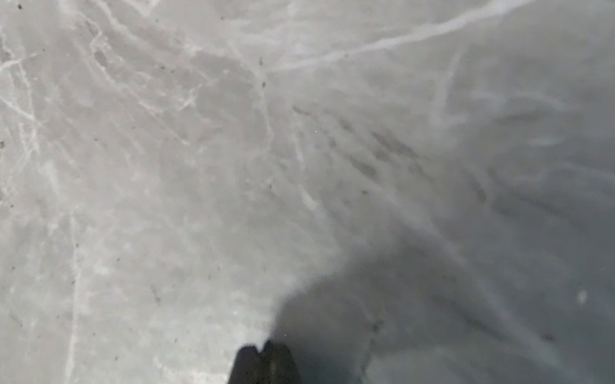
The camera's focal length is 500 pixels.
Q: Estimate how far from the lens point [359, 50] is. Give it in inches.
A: Roughly 3.6 in.
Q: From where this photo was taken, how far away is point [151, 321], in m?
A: Roughly 0.117 m.
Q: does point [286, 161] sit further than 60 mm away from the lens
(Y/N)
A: Y.
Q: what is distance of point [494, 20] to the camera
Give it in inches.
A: Roughly 3.3 in.
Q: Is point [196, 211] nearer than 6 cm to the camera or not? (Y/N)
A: N.
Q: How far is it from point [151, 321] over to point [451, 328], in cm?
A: Roughly 6.4 cm.
